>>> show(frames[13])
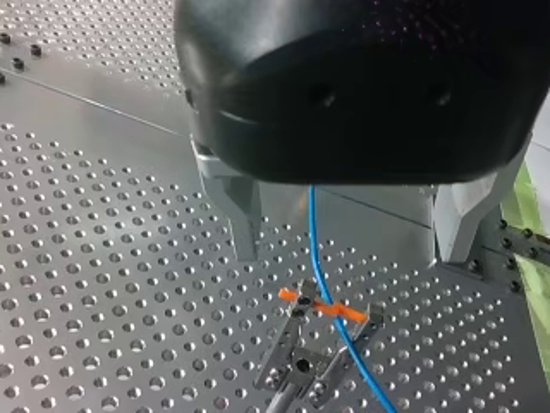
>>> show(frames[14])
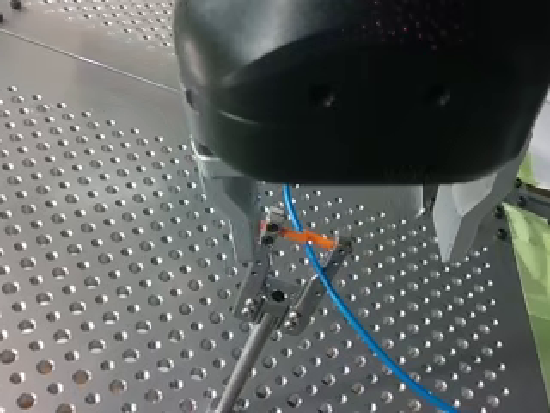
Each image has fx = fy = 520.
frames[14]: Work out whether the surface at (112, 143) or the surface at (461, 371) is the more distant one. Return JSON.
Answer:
{"estimate": "surface at (112, 143)"}
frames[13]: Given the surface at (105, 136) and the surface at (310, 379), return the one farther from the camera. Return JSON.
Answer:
{"estimate": "surface at (105, 136)"}
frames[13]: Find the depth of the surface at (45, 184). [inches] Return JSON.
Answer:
{"estimate_in": 16.0}
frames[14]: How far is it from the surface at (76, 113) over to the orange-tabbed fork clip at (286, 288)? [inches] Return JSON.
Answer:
{"estimate_in": 11.7}
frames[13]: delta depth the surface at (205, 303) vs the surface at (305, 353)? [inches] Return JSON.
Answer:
{"estimate_in": 6.1}
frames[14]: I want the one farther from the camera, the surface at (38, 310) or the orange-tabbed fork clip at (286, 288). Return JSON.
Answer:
{"estimate": "surface at (38, 310)"}
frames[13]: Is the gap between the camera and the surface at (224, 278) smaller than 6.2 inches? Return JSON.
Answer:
{"estimate": false}
